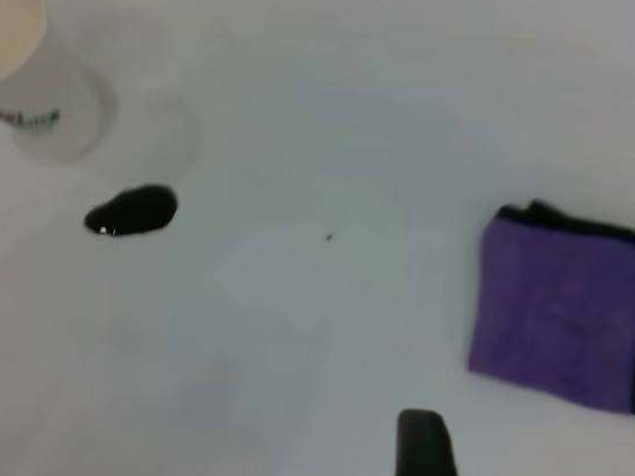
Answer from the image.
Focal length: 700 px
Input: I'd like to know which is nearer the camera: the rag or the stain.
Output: rag
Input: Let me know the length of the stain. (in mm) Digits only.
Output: 72
